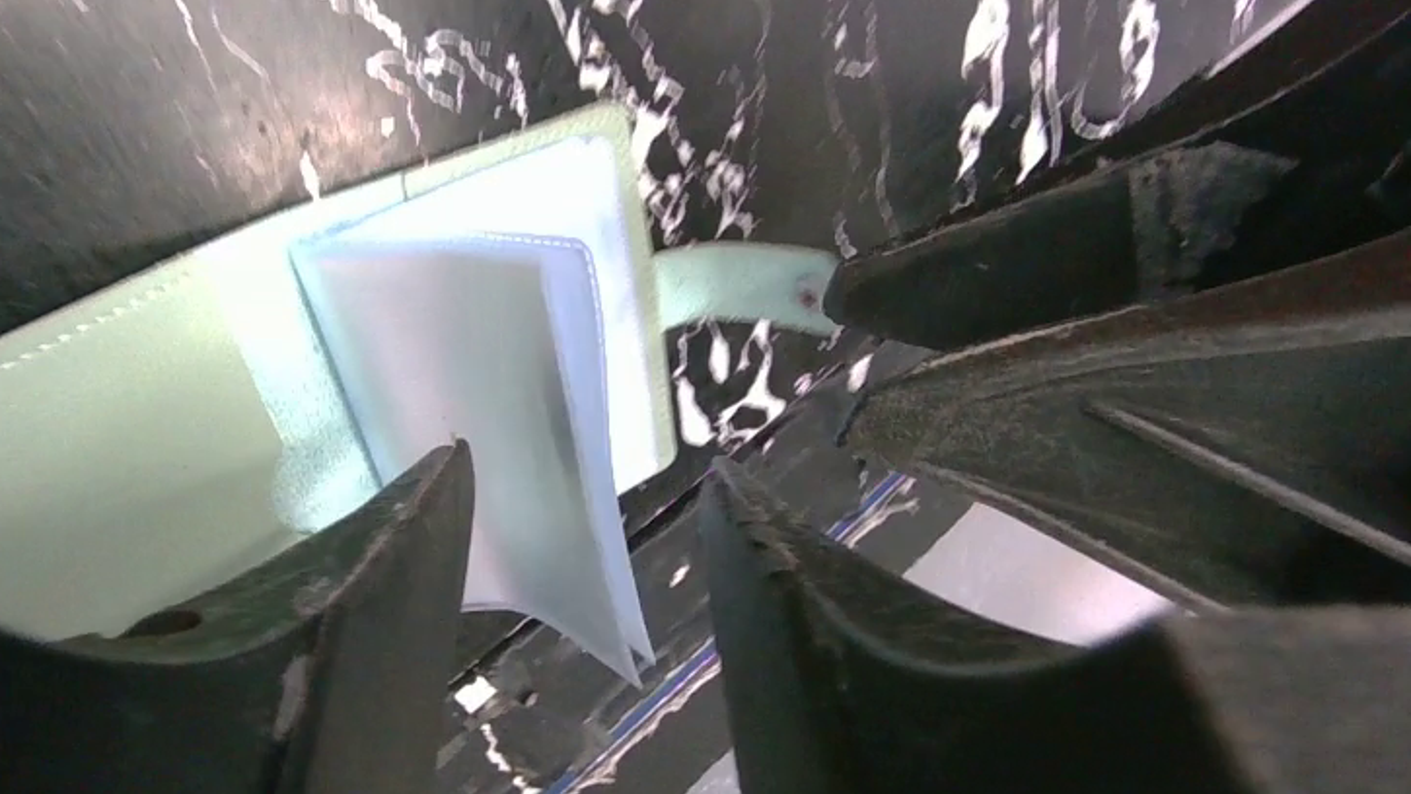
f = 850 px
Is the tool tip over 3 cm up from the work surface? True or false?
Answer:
True
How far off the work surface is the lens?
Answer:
16.4 cm
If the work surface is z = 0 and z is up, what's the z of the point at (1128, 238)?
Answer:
10.0 cm
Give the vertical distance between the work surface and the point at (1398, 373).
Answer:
14.5 cm
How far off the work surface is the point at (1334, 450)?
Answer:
14.2 cm
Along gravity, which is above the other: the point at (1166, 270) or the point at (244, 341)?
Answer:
The point at (1166, 270)
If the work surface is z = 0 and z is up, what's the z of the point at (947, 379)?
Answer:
10.2 cm
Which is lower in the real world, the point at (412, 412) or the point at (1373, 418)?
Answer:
The point at (412, 412)
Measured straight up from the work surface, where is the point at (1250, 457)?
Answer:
13.5 cm
